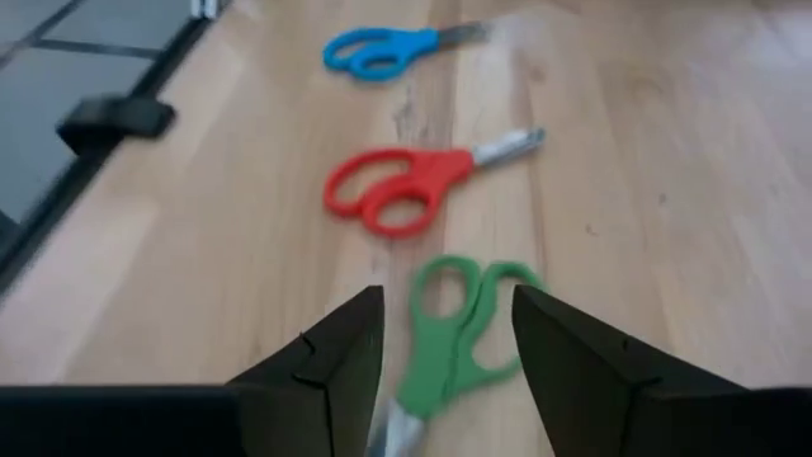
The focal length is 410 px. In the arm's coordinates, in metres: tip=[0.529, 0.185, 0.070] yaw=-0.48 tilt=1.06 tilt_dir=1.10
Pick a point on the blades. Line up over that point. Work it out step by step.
Blades: at (396, 425)
Where the gripper would land: (441, 367)
Error right in the image: about -0.015 m
Error up in the image: about -0.019 m
Image right, in the arm's axes = (cos(yaw), sin(yaw)) = (cos(-0.48), sin(-0.48)) = (0.887, -0.462)
Image up, in the arm's axes = (-sin(yaw), cos(yaw)) = (0.462, 0.887)
Move = error right * image right + error up * image up = -0.015 * (0.887, -0.462) + (-0.019) * (0.462, 0.887) = (-0.022, -0.010) m
New position = tip + move = (0.529, 0.185) + (-0.022, -0.010) = (0.507, 0.175) m
Distance to move = sqrt((-0.022)^2 + (-0.010)^2) = 0.024 m
Lined up already (within 0.02 m)? 0.024 >= 0.02, so no
